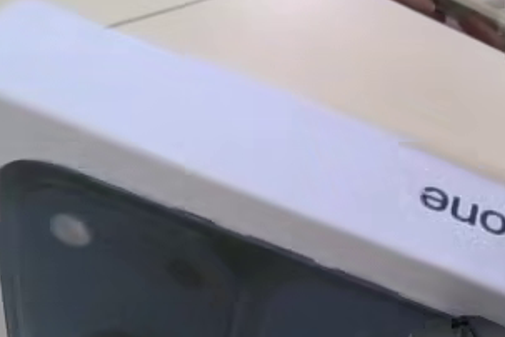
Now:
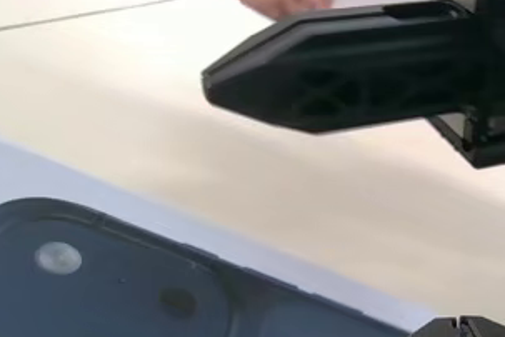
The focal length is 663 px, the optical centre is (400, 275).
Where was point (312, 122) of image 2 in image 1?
moved
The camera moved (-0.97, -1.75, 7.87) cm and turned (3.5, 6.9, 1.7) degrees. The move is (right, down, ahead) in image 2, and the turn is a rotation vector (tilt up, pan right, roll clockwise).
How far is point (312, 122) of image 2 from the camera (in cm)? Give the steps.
In image 1: it moved, so can't triangulate
Estimated depth ≈ 18.1 cm
